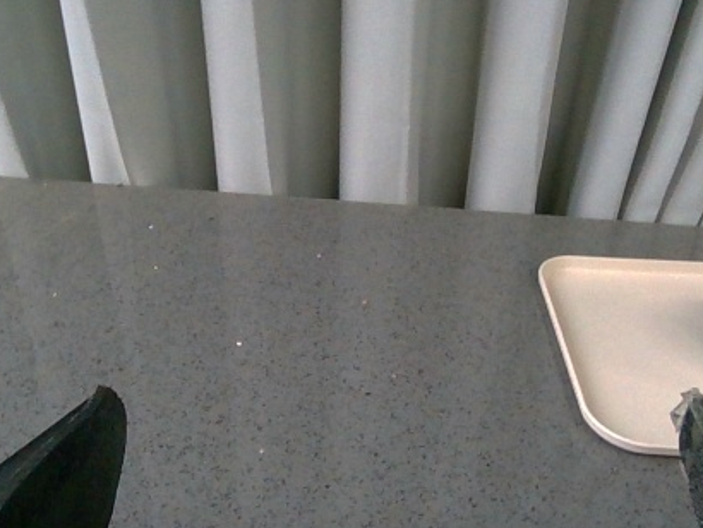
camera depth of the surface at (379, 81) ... 25.0 inches
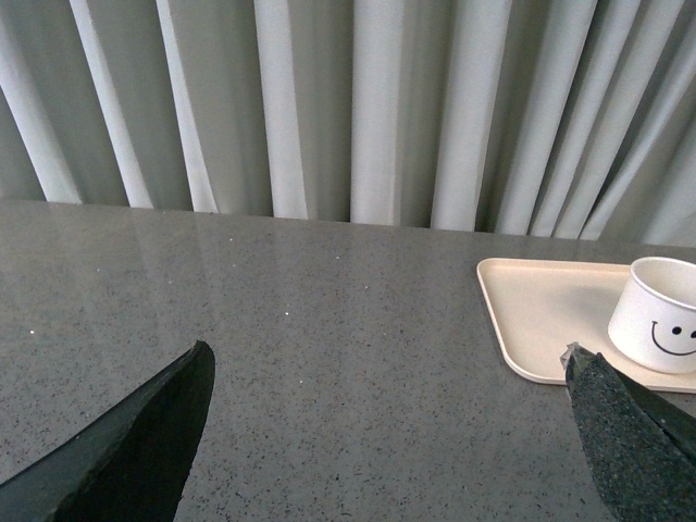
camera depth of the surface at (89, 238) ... 25.6 inches
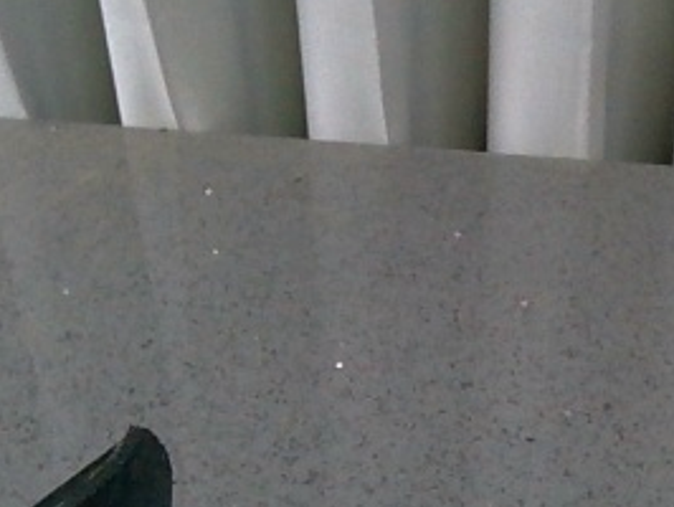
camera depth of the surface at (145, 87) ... 28.7 inches
